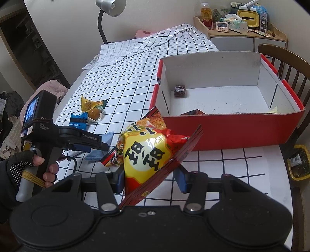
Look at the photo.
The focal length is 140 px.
The picture puts the small dark snack at (180, 90) at a depth of 0.363 m.
The point at (235, 156) sits 0.238 m from the camera.
Taking depth into account, the red box at (232, 126) and the small dark snack at (180, 90) are 0.203 m apart.
From the look of it, the red box at (232, 126) is 0.192 m from the camera.
Of the point at (230, 25) and the point at (187, 84), the one in front from the camera's view is the point at (187, 84).
